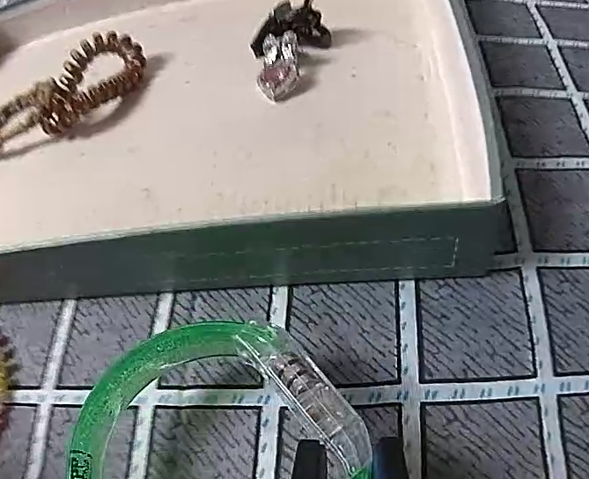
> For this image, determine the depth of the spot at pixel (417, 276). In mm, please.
Roughly 162 mm.
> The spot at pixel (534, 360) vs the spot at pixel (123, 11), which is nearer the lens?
I'd say the spot at pixel (534, 360).
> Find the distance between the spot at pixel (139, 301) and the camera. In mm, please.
Roughly 177 mm.
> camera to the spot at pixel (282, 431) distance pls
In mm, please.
142 mm from the camera.
